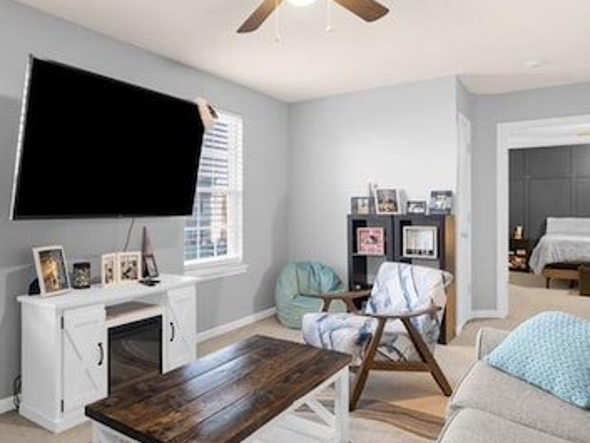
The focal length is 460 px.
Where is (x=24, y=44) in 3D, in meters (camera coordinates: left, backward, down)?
(1.68, -2.58, -1.10)

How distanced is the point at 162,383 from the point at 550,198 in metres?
8.41

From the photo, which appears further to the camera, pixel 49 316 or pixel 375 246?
pixel 375 246

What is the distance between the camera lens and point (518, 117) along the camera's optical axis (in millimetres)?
5363

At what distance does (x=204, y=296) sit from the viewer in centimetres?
424

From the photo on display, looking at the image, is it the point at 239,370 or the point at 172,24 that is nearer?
the point at 239,370

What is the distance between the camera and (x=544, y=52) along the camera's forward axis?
4023 millimetres

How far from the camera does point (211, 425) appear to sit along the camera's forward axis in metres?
1.60

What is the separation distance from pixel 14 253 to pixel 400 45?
3.13 metres

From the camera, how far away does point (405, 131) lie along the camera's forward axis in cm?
486

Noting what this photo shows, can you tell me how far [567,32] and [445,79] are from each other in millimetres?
1156

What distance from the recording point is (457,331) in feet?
15.9

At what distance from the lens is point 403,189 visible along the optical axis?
491 cm

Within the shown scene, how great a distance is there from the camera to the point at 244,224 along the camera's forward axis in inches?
187

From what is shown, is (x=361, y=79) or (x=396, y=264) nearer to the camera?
(x=396, y=264)

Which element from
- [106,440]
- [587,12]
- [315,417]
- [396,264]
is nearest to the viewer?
[106,440]

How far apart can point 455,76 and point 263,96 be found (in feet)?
6.05

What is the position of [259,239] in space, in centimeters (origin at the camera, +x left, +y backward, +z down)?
(41, -501, 19)

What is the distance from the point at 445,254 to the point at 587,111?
6.80ft

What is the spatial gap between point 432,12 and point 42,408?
3.35 meters

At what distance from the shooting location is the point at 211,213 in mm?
4422

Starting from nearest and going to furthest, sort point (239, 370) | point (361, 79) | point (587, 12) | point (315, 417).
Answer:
point (239, 370)
point (315, 417)
point (587, 12)
point (361, 79)

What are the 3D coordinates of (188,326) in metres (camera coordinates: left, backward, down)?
(0.80, -3.36, 0.77)
